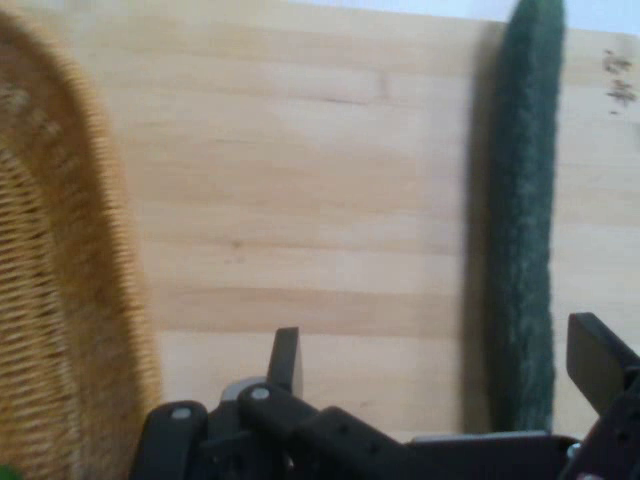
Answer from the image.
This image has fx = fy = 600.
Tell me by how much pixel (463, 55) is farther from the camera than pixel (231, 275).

2.6 inches more distance.

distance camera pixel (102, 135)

Maybe 11.2 inches.

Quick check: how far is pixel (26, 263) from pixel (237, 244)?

Around 4.2 inches, point to point.

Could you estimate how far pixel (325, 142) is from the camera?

About 14.3 inches.

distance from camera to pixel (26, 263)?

Pixel (26, 263) sits about 12.1 inches away.

